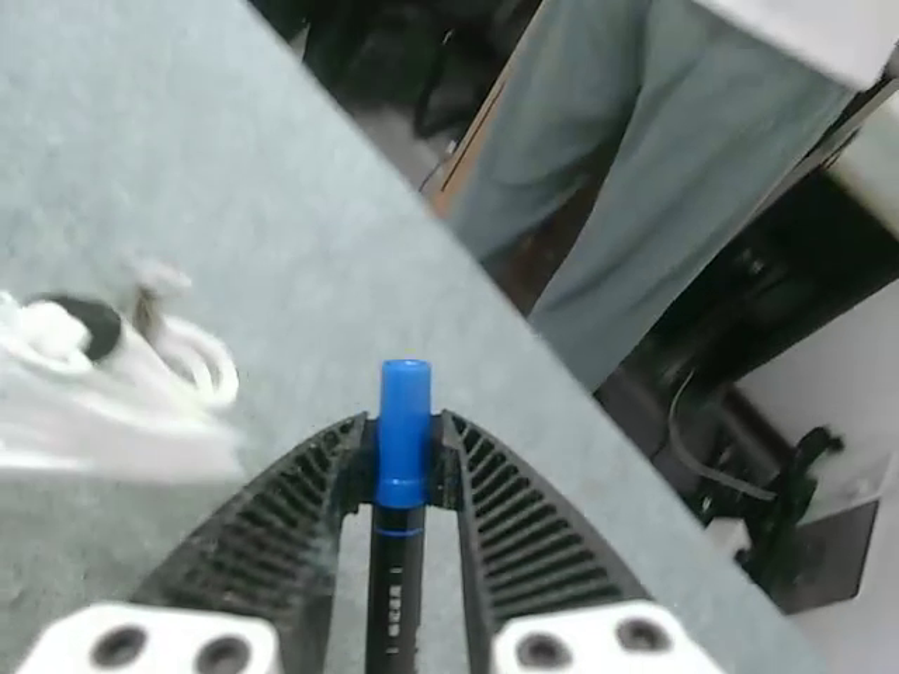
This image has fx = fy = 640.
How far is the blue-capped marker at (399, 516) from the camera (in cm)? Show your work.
Actual span ≈ 1.1 cm
Edges: (372, 515), (424, 518)
Span in the image = √((424 − 372)² + (518 − 515)²) = 52 px
Distance = focal length × actual span / span in the image = 640 × 1.1 / 52 = 13.5 cm
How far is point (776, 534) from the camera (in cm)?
131.4
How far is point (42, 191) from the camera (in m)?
0.455
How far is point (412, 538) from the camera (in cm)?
13.4
